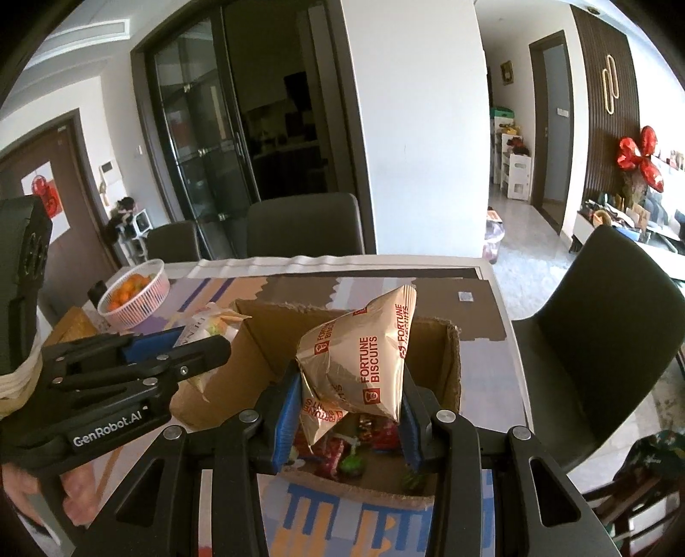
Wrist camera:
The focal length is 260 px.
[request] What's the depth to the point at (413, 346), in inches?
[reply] about 9.4 in
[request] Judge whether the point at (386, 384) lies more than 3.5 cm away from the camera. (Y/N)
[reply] Y
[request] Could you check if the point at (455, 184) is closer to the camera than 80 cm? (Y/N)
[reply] N
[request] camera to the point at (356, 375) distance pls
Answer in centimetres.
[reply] about 8.8 cm
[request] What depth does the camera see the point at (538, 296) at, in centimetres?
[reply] about 140.0 cm
